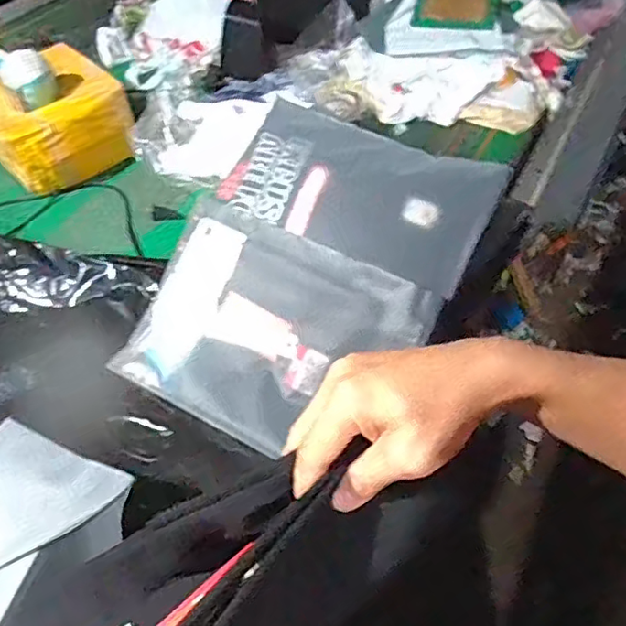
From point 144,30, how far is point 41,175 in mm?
549

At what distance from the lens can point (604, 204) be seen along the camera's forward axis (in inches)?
90.00

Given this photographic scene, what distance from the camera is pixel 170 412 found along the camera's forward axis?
2.247ft

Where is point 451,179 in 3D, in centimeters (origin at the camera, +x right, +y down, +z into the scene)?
(16.0, -15.4, 67.6)

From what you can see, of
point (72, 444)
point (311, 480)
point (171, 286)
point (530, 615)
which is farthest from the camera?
point (530, 615)

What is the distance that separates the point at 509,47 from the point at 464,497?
3.341 ft

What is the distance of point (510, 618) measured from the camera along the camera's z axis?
1.36 m

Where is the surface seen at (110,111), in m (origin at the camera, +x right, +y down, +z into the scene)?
(-0.323, -0.321, 0.939)

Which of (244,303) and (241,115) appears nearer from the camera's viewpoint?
(244,303)

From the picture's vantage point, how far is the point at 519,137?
3.552ft

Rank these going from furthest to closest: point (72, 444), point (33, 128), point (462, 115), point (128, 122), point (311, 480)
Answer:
1. point (462, 115)
2. point (128, 122)
3. point (33, 128)
4. point (72, 444)
5. point (311, 480)

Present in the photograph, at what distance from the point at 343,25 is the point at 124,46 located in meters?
0.48

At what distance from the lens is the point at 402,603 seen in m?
1.40

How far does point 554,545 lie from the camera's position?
138.0 centimetres

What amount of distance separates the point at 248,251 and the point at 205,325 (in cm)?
10.5

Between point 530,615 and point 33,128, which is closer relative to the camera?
point 33,128

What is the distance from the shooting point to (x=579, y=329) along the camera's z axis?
196.6 cm

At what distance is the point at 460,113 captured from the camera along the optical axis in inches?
43.29

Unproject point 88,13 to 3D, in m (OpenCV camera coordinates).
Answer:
(-0.566, -0.756, 1.490)

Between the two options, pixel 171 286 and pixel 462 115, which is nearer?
pixel 171 286

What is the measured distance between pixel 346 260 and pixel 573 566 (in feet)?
3.63

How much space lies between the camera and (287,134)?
2.507 feet

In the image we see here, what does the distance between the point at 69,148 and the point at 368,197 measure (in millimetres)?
514
